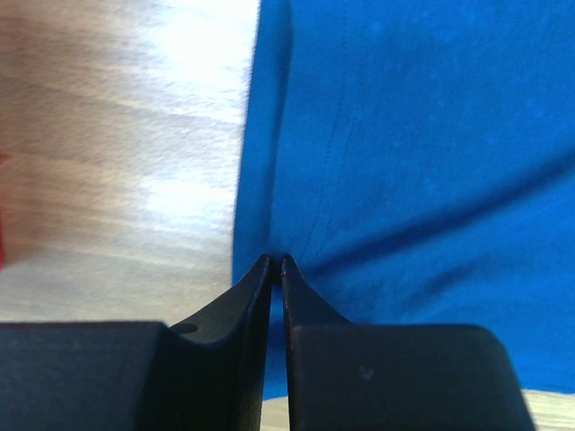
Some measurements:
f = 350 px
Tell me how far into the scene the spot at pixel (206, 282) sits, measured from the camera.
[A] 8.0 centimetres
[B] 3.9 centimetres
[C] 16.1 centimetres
C
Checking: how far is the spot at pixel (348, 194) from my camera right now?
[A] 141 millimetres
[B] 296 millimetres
A
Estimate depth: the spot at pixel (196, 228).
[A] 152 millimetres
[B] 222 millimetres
A
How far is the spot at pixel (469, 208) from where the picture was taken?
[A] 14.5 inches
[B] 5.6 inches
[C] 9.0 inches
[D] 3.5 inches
B
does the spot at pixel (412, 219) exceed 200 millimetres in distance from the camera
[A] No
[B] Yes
A
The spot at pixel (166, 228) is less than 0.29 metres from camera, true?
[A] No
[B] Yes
B
